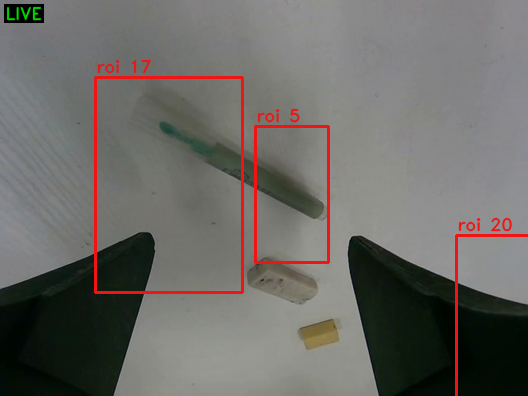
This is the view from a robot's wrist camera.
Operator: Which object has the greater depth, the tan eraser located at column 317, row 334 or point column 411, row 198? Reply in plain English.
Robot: It's the tan eraser located at column 317, row 334.
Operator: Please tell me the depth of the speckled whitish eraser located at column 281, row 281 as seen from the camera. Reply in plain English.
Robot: It's 22.2 cm away.
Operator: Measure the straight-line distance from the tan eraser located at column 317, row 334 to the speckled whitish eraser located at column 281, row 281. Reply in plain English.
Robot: About 9.9 cm, straight-line.
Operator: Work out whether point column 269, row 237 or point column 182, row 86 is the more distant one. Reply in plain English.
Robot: That would be point column 269, row 237.
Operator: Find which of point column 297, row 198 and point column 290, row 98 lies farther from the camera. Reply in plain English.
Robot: Point column 297, row 198 is farther.
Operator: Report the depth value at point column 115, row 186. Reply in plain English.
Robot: I'd say 16.1 cm.
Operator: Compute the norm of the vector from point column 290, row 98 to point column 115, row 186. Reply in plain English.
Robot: Somewhere around 9.6 cm.
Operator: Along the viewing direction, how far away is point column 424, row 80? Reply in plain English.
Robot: 15.4 cm or so.
